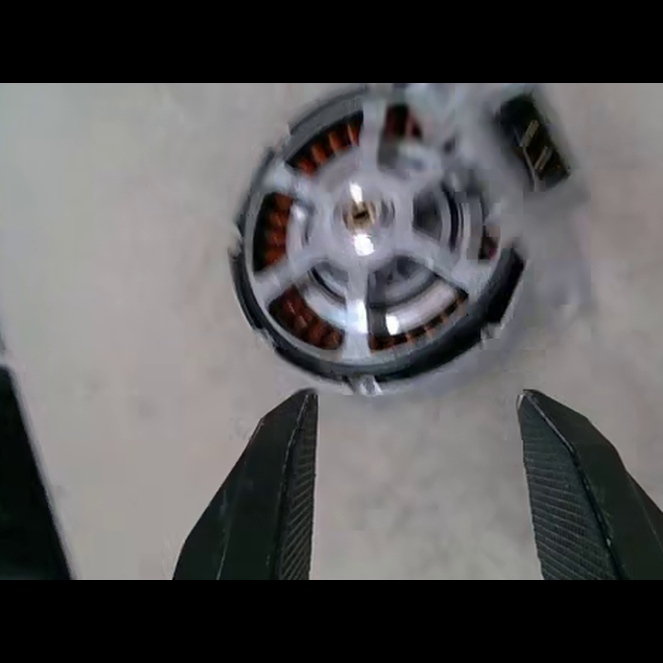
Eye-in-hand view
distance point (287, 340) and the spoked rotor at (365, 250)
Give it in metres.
0.032 metres.
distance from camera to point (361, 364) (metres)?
0.148 metres.
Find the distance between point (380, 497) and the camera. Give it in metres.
0.164 metres.
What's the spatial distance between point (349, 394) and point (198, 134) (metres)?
0.138 metres.
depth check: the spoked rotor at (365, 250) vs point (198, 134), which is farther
Point (198, 134).
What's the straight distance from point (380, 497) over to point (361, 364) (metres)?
0.044 metres.
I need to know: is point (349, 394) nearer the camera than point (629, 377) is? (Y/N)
N.
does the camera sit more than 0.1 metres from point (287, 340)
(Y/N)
Y.
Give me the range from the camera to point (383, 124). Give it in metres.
0.155 metres.
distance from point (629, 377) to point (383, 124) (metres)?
0.095 metres.
